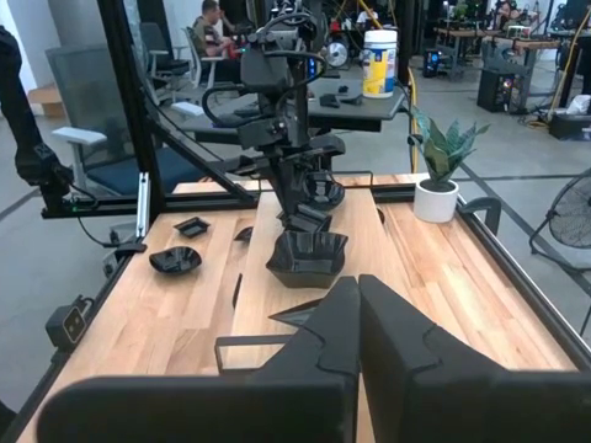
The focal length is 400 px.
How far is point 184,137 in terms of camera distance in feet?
3.28

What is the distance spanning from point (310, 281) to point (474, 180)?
3.04m

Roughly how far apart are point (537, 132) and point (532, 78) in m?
1.32

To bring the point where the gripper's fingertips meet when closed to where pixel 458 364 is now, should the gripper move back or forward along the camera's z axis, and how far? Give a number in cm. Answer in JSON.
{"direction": "back", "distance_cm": 4.9}

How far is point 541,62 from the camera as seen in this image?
5004mm

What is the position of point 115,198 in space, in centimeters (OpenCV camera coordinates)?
(-44.7, -5.6, 102.2)

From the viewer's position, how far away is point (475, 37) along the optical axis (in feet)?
16.94

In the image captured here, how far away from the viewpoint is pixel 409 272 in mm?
733

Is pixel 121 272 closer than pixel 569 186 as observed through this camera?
Yes

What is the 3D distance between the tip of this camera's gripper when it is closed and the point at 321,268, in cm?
34.8

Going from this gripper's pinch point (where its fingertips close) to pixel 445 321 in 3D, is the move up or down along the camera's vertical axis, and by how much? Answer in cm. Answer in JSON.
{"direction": "down", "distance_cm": 14.0}

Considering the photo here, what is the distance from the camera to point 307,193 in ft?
2.02

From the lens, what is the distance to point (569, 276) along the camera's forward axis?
1997 millimetres

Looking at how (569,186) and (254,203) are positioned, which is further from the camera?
(569,186)

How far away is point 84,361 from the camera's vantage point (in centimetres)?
59.1

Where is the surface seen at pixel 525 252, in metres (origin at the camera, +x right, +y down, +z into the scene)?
(1.327, 0.182, 2.209)

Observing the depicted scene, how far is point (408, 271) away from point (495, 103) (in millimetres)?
4853

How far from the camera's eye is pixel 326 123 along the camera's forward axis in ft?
4.05

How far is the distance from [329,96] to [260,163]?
84.7cm

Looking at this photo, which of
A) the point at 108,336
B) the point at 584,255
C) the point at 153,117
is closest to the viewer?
the point at 108,336

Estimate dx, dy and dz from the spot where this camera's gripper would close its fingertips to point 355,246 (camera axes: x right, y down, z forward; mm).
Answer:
(66, 16, 440)

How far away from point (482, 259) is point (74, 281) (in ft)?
6.82

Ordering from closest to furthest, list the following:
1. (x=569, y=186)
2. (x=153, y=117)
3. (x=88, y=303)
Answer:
(x=88, y=303), (x=153, y=117), (x=569, y=186)

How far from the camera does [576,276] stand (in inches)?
78.49

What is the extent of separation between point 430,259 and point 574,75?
4358 millimetres

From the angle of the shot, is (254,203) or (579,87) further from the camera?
(579,87)

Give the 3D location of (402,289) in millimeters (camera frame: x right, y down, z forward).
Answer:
(127, 81, 465)
